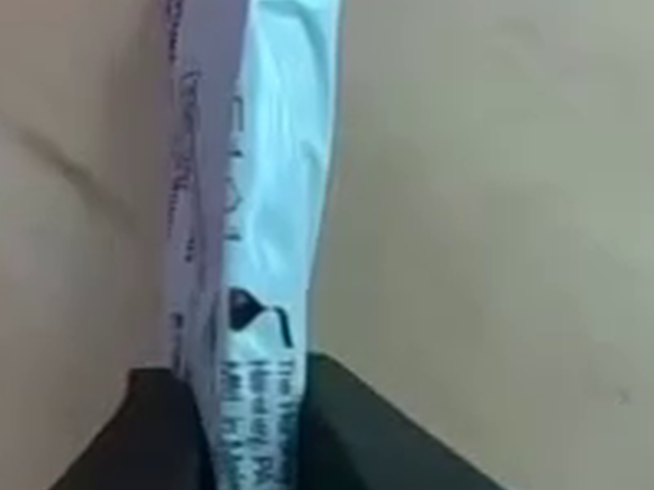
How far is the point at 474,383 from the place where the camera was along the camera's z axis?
115 millimetres

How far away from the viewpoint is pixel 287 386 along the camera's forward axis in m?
0.095

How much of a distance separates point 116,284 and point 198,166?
0.067 feet

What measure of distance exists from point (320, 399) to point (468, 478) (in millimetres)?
19

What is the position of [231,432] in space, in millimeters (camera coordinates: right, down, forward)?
(-8, 16, 92)

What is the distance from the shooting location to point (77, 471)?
7.8cm

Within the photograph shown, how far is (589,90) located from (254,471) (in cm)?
5.4

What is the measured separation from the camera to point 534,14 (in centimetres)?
11.5

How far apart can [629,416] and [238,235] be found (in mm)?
47

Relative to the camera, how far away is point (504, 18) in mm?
115

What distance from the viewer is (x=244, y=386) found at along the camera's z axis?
0.093m

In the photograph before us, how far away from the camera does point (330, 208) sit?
11.5 cm

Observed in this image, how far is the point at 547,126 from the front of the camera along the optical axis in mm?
115

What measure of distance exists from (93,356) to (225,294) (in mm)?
27

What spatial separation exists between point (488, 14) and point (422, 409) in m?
0.042

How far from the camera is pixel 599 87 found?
115mm

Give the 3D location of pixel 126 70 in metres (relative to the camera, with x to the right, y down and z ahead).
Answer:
(-0.022, -0.019, 0.115)

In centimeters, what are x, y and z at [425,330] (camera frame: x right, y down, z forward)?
(1.0, 0.9, 11.5)
